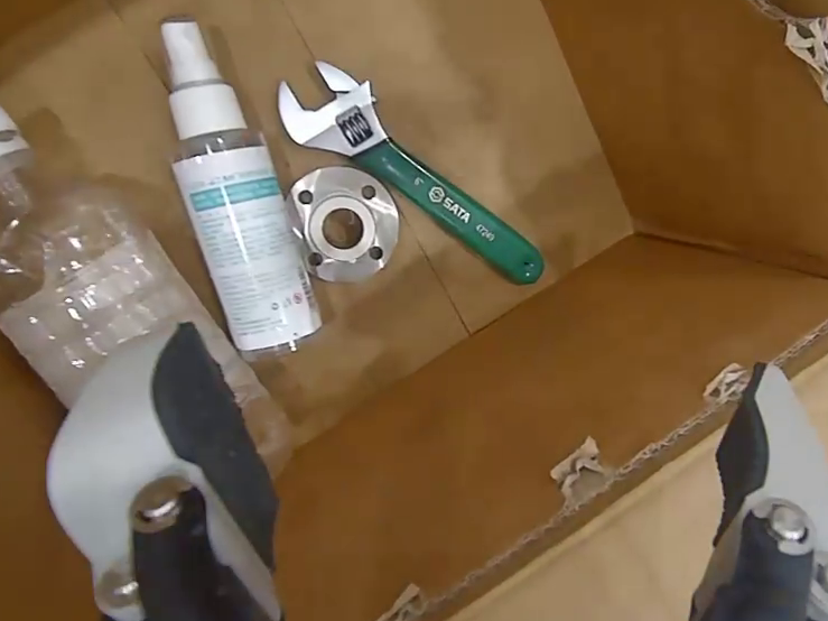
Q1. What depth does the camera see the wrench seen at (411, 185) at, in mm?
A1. 260mm

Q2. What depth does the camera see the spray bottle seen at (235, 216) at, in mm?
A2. 220mm

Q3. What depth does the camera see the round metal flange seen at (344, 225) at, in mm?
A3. 265mm

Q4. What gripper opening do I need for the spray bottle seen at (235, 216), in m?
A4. 0.041m

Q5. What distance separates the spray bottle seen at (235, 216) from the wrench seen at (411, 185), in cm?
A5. 8.3cm

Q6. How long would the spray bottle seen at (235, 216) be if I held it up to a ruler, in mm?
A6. 144mm

